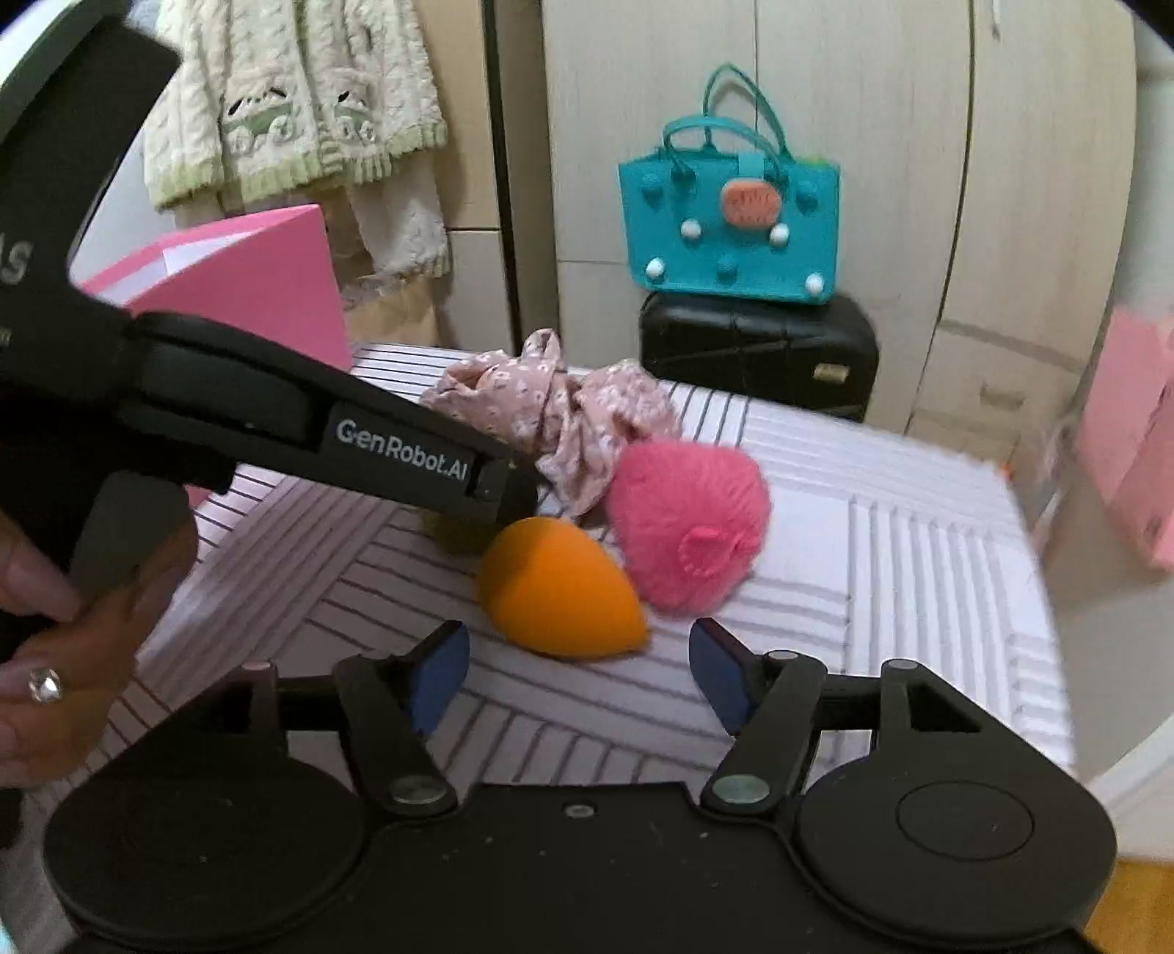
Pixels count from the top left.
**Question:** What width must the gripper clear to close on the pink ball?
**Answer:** 2.0 inches

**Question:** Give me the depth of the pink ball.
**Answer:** 6.4 inches

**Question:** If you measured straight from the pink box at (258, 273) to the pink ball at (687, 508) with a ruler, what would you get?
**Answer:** 9.3 inches

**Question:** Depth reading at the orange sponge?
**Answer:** 5.7 inches

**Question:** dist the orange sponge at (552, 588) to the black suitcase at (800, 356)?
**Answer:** 25.4 inches

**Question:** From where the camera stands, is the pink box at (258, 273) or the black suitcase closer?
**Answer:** The pink box

